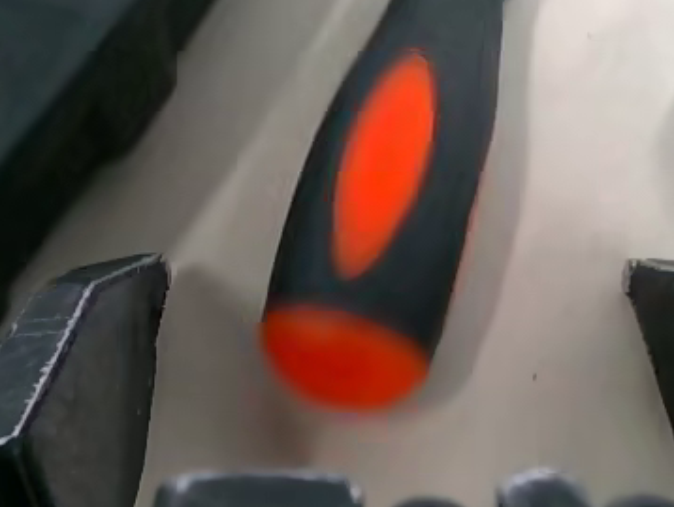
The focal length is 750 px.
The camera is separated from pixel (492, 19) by 117 millimetres.
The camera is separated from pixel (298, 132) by 123 millimetres.
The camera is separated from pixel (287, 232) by 101 millimetres.
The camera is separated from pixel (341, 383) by 95 millimetres.
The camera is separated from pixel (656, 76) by 125 millimetres.
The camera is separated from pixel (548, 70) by 127 millimetres.
